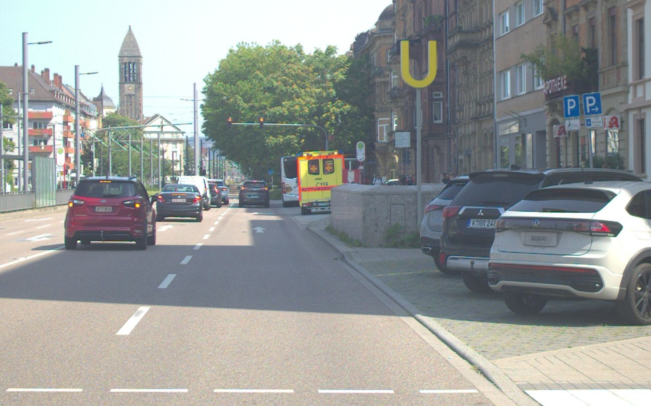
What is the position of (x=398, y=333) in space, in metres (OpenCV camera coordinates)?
(0.72, 1.27, 13.58)

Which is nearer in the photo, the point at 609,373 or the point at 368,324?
the point at 609,373

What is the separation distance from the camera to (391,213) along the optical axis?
29922 mm

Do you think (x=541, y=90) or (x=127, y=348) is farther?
(x=541, y=90)

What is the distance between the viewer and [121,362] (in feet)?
36.7

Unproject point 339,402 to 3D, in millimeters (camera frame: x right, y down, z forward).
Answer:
(97, 1349, 9420)

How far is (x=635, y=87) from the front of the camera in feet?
162

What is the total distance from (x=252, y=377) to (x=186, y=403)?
1.37 meters

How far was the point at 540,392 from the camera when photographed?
9889mm

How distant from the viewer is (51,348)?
39.7 feet

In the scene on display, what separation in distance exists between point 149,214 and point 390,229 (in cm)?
517

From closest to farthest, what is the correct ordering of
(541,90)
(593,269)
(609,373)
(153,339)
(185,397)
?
1. (185,397)
2. (609,373)
3. (153,339)
4. (593,269)
5. (541,90)

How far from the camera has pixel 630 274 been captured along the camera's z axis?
13.9 meters

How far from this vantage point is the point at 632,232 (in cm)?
1396

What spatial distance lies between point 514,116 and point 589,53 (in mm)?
20902

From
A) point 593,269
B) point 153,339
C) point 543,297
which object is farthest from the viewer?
point 543,297

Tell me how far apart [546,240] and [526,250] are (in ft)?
0.99

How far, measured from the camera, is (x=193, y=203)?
165 feet

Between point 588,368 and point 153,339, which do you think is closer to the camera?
point 588,368

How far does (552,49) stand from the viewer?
57820 millimetres

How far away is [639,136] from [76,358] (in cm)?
4048

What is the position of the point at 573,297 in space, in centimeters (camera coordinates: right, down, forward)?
(254, 96, 1423)

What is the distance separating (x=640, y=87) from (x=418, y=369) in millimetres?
40066
